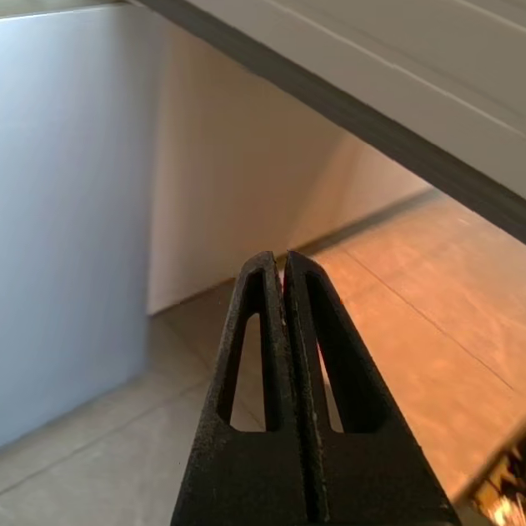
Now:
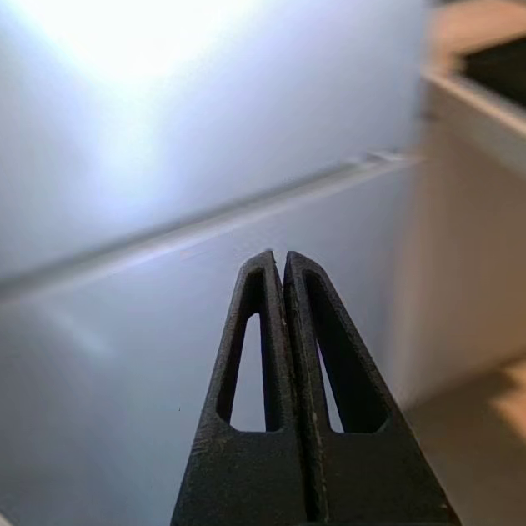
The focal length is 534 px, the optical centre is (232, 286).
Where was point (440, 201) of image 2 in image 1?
[189, 73]
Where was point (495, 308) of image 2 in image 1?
[244, 204]
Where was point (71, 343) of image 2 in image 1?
out of view
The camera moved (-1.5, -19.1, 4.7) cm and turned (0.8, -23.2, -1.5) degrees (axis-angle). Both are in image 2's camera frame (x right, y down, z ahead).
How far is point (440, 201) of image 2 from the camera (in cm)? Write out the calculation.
In image 1: (189, 73)
Lens distortion: small
Without the rotation = (189, 73) rotated by (-0.8, 23.2, 1.5) degrees = (417, 72)
Shift in y = 72 - 201 = -129 px
Pixels from centre = 72 - 286 = -214 px
Depth = (focal length * move down - pixels from centre * move ahead) / shift = (534 * (-19.1) - (-214) * 4.7) / (-129) = (-10199.4 - (-1005.8)) / (-129) = -9193.6 / (-129) = 71.3 cm
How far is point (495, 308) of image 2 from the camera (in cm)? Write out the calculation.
In image 1: (244, 204)
Lens distortion: small
Without the rotation = (244, 204) rotated by (-0.8, 23.2, 1.5) degrees = (477, 207)
Shift in y = 207 - 308 = -101 px
Pixels from centre = 207 - 286 = -79 px
Depth = (focal length * move down - pixels from centre * move ahead) / shift = (534 * (-19.1) - (-79) * 4.7) / (-101) = (-10199.4 - (-371.3)) / (-101) = -9828.1 / (-101) = 97.3 cm
